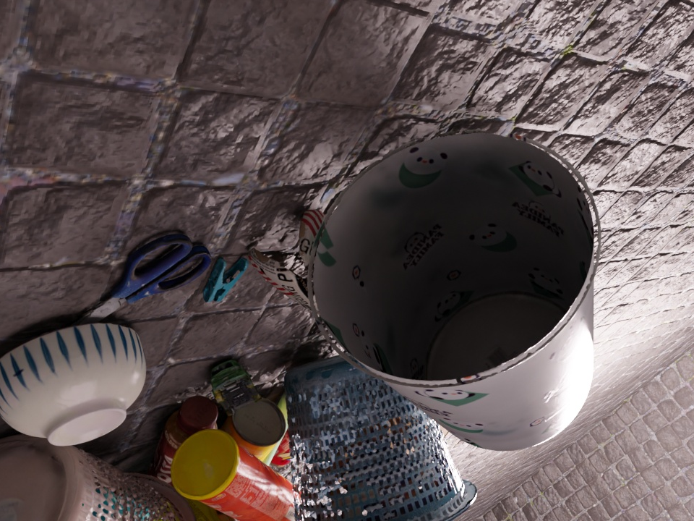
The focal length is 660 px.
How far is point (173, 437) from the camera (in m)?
0.73
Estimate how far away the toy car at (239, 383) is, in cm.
73.1
